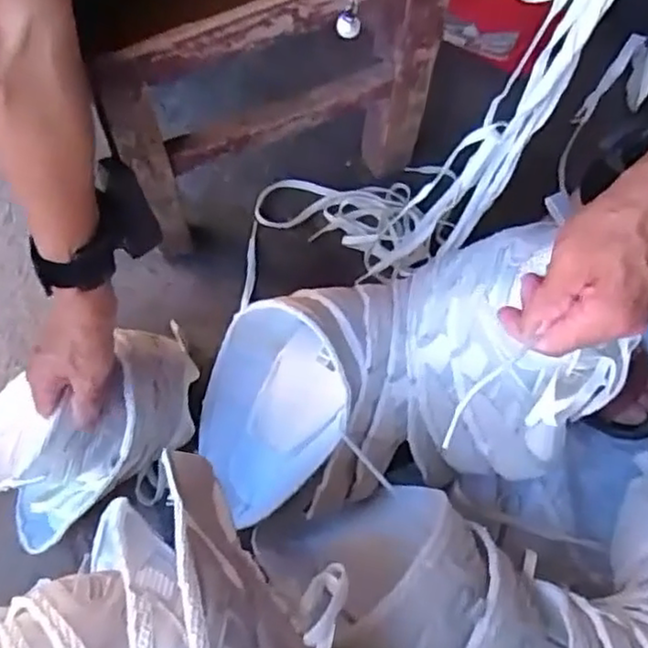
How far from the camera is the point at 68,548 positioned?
68.7 cm

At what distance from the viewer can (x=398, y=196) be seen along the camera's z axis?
2.640ft

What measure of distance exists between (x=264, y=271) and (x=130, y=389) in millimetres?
235

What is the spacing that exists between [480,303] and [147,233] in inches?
10.09

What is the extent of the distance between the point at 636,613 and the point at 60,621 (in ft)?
1.442

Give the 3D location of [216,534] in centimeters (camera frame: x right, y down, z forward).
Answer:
(-6.7, 13.0, 42.9)

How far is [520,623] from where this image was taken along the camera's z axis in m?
0.525

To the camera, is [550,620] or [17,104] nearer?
[17,104]

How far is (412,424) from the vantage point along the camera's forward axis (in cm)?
60.7

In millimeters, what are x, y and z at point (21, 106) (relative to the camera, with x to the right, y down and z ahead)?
(-164, -118, 370)

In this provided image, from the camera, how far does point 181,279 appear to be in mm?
769

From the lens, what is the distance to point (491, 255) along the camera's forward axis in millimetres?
522

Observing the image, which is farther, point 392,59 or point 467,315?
point 392,59

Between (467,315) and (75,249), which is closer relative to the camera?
(75,249)

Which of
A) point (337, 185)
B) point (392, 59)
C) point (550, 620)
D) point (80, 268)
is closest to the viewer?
point (80, 268)

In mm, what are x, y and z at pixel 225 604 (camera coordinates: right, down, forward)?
(-57, 162, 399)

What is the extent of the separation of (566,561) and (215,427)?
0.372 metres

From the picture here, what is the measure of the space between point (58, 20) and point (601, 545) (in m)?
0.658

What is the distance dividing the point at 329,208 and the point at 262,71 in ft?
0.622

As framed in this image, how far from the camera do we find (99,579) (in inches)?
17.02

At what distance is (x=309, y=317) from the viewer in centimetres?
60.0

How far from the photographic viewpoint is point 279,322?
688 millimetres

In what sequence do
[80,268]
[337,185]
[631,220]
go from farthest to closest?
[337,185] → [80,268] → [631,220]
